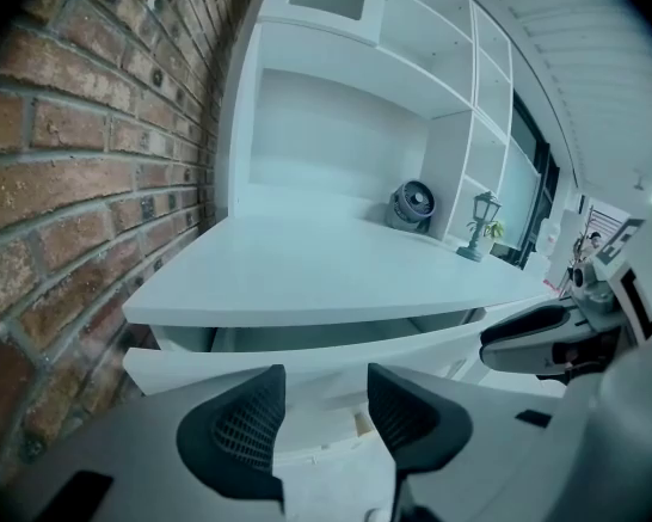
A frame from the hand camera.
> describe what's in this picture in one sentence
A gripper faces a white desk with its drawer pulled open, with a small fan-like device and a lantern on top, shelves above and a brick wall on the left.
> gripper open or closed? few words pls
Open, fingers apart
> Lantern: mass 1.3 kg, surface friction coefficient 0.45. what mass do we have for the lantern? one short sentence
The lantern's mass is 1.3 kg.
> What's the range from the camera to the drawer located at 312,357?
Around 9.9 centimeters.
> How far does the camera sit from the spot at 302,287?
Around 15.6 centimeters.
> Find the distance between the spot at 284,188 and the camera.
Around 61.4 centimeters.
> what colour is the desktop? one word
White
